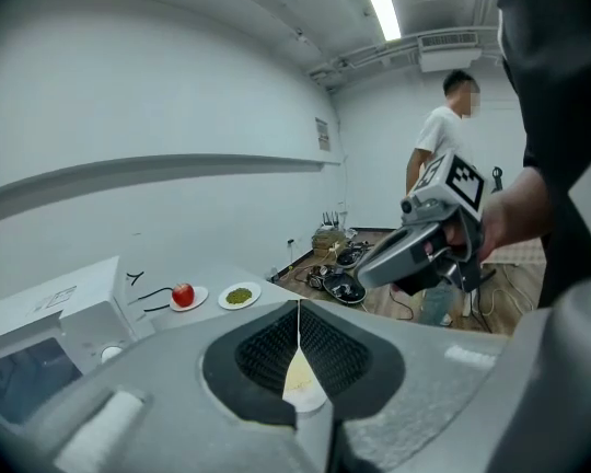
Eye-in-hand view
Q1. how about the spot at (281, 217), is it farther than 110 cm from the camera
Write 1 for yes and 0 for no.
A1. 1

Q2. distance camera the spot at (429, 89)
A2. Approx. 163.5 cm

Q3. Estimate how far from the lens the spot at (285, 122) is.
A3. Approx. 177.8 cm

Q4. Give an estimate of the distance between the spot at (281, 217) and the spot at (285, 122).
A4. Approx. 121.7 cm

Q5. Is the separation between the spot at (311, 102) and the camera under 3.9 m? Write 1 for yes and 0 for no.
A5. 1

